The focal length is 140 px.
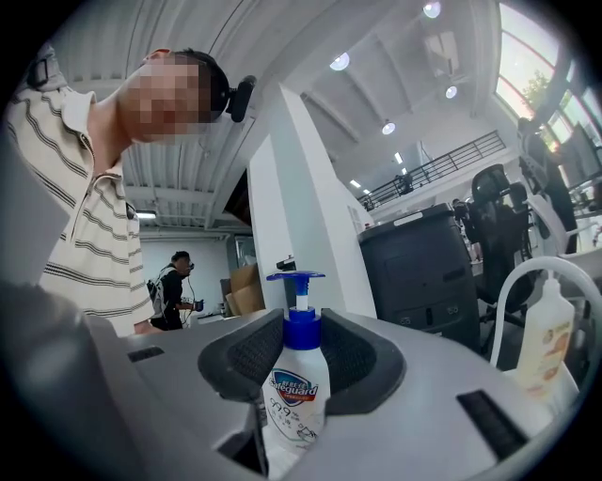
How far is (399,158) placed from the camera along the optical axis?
4431 mm

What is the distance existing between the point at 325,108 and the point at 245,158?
3897mm

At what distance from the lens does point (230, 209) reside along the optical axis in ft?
9.01

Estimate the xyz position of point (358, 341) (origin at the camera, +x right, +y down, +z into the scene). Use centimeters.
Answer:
(3.2, 5.7, 6.6)

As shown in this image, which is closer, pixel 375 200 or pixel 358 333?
pixel 358 333

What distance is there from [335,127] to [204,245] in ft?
18.34

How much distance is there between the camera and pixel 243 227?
130.13 inches

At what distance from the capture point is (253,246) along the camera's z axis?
2.26 meters

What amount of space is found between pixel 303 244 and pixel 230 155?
5.240 feet

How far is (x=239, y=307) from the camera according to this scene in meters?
1.27

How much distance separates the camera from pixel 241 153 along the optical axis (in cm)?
147.1

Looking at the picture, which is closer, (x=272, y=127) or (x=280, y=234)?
(x=272, y=127)

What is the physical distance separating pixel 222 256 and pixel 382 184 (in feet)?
20.64

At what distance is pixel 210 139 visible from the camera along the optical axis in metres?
1.30

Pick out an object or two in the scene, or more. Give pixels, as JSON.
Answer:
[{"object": "soap dispenser", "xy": [293, 395]}]

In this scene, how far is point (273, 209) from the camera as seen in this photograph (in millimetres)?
1593

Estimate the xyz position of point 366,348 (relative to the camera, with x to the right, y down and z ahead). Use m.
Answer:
(0.034, 0.057, 0.061)

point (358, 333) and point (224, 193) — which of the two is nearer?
point (358, 333)
